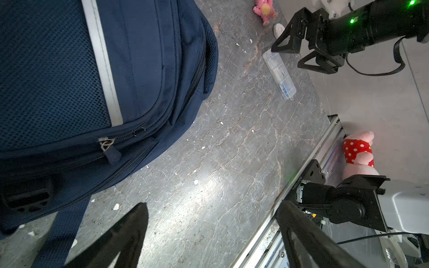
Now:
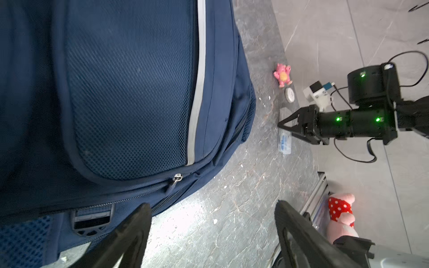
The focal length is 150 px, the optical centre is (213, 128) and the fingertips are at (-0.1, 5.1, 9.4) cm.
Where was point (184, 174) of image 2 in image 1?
[116, 137]
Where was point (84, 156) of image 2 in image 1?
out of view
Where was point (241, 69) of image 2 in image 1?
[186, 5]
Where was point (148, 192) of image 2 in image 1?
[81, 163]
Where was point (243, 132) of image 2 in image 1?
[204, 82]
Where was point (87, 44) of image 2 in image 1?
out of view
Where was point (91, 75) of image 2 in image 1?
out of view
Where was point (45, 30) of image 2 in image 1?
out of view
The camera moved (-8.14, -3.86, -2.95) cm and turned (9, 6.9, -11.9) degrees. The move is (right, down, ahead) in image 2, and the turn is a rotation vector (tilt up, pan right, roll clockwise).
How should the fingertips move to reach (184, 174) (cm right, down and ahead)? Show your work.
Same point in image 1: (116, 137)
Lens distortion: small
Corrected for the turn = (116, 137) rotated by (-9, -6.9, 11.9) degrees = (84, 138)
Shift in x = 84 − 184 = -100 px
Pixels from centre = 84 − 213 = -129 px
Depth = (focal length × move right − pixels from centre × move ahead) / shift = (150 × (-8.14) − (-129) × (-2.95)) / (-100) = (-1221 − 380.55) / (-100) = -1601.55 / (-100) = 16.0 cm
Right of the camera ≈ -3.1 cm
Down from the camera ≈ 4.6 cm
From the fingertips = (right, down, depth) − fingertips = (-3.1, 4.6, 16.0) − (-0.1, 5.1, 9.4) = (-3.0, -0.5, 6.6) cm
Between the fingers? no
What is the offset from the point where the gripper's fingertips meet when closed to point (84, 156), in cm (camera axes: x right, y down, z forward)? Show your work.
Same point in image 1: out of view, so can't triangulate
Estimated depth ≈ 9.7 cm
Right of the camera = (x − centre x) × depth / focal length = (84 − 213) × 9.7 / 150 = -8.3 cm
Down from the camera = (y − centre y) × depth / focal length = (156 − 128) × 9.7 / 150 = 1.8 cm
From the fingertips = (right, down, depth) − fingertips = (-8.3, 1.8, 9.7) − (-0.1, 5.1, 9.4) = (-8.2, -3.3, 0.3) cm
Between the fingers? no
